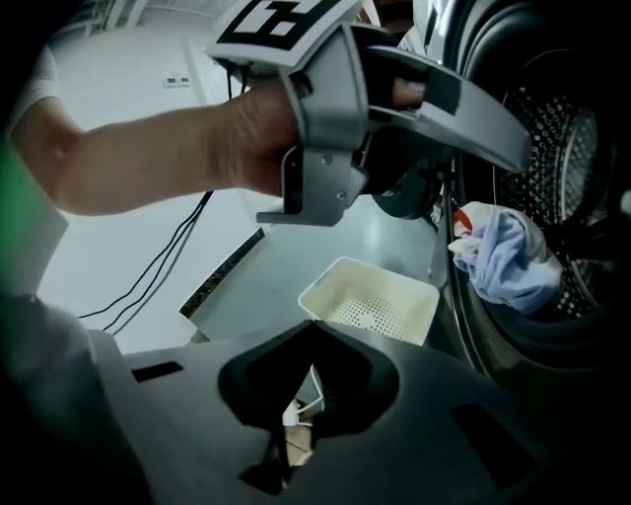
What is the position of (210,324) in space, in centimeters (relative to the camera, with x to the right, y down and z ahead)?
(-58.7, 41.9, 67.3)

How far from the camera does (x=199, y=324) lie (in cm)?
69.0

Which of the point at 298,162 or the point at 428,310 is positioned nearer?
the point at 298,162

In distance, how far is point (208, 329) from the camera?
2.136 feet

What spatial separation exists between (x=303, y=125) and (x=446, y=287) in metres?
0.469

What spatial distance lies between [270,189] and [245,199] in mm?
1265

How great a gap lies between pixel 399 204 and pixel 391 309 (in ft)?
1.229

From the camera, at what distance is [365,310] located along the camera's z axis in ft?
1.681

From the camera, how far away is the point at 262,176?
0.108 m

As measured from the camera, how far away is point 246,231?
1.205m

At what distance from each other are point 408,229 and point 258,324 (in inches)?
38.37

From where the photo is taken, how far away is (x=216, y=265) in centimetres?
95.2

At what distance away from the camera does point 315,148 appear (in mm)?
81

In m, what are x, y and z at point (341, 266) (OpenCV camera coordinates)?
(0.098, 0.068, 0.572)

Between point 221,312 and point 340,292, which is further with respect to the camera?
point 221,312

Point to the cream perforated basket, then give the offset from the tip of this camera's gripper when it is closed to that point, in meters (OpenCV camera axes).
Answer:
[370, 300], offset (0.213, 0.142, 0.430)

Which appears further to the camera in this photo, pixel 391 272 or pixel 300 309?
pixel 300 309

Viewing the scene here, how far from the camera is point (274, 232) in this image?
1368 millimetres
